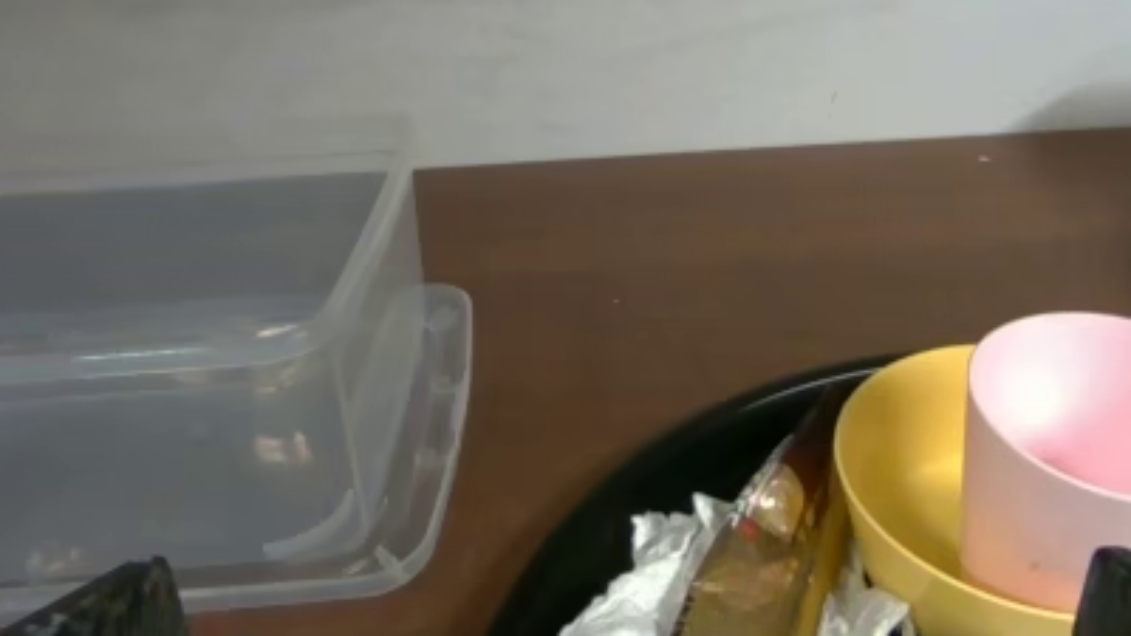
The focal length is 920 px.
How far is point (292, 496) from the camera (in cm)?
29.8
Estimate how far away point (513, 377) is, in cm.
41.8
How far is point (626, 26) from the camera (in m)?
0.586
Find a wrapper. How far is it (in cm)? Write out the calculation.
Location: (694, 617)
Edge pixels: (695, 572), (823, 608)
Span in pixels = √((823 − 695)² + (608 − 572)²) = 133 px
Actual span ≈ 3.9 cm
Distance from the camera = focal length × actual span ÷ span in pixels = 920 × 3.9 ÷ 133 = 27.0 cm
